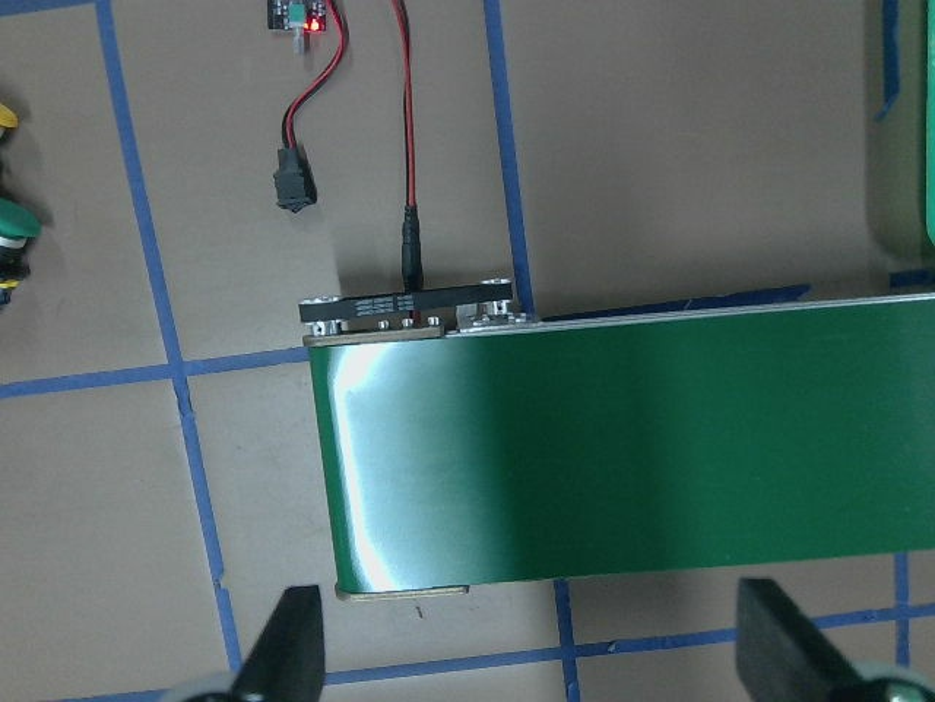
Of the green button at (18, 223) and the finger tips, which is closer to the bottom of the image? the finger tips
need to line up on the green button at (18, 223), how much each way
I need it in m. 0.294 meters left; 0.108 meters up
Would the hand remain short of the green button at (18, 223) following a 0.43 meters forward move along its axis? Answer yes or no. no
